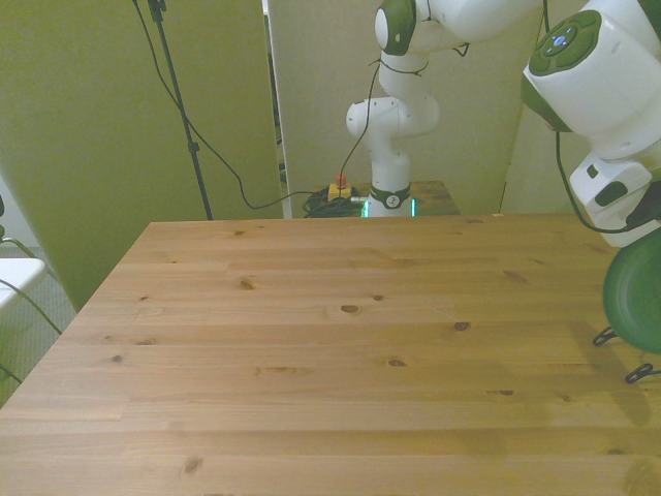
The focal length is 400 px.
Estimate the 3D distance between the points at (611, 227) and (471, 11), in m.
0.356
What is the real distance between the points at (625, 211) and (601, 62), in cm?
19.4
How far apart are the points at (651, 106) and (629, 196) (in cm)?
10.6
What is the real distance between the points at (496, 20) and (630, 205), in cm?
32.4
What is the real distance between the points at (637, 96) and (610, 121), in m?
0.027
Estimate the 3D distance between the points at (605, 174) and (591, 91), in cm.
11.0
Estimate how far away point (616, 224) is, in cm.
47.3
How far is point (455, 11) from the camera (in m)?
0.585
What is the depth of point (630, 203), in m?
0.455
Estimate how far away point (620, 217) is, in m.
0.467
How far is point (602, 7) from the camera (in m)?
0.416
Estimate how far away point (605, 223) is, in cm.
46.9
